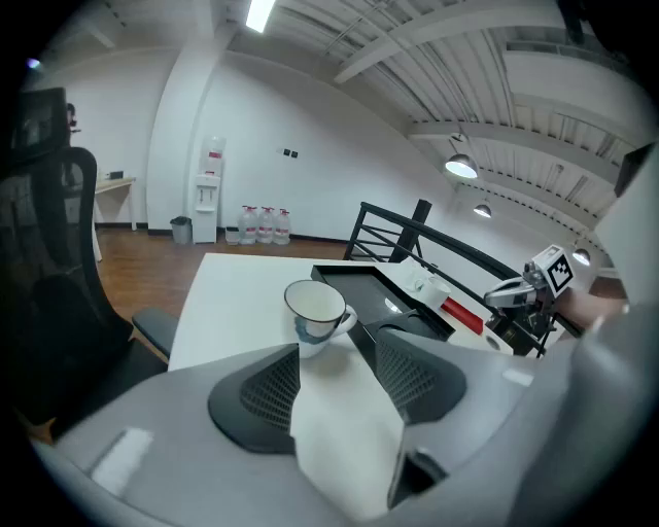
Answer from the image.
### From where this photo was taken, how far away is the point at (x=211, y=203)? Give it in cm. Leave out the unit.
154.1

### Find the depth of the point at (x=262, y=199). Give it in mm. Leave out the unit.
2171

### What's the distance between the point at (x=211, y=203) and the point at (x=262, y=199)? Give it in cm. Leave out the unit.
77.6

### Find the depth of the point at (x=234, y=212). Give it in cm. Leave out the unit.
206.3

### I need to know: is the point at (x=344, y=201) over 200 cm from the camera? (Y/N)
Y

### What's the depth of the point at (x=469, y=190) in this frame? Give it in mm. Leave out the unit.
3849

